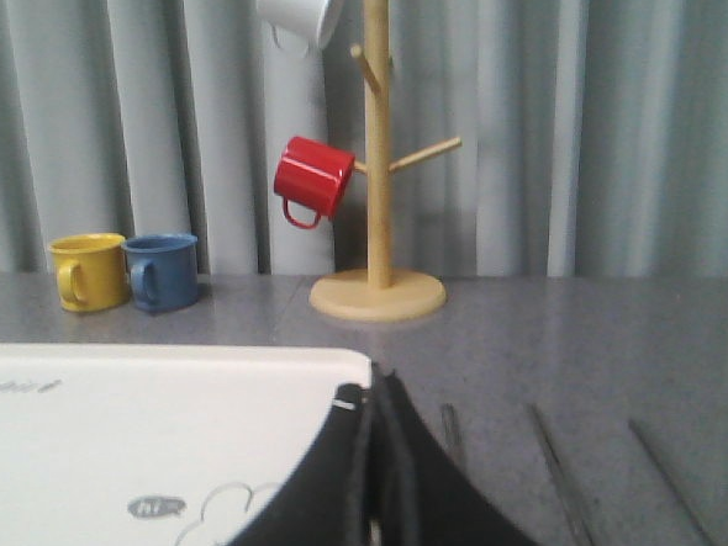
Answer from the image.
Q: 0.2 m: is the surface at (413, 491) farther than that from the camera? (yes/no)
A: No
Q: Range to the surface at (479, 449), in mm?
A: Around 382 mm
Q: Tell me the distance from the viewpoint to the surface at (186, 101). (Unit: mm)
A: Around 731 mm
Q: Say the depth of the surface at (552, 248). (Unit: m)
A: Around 0.718 m
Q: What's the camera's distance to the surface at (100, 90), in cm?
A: Around 73.2 cm
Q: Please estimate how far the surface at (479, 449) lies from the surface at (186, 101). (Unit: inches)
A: Around 21.7 in
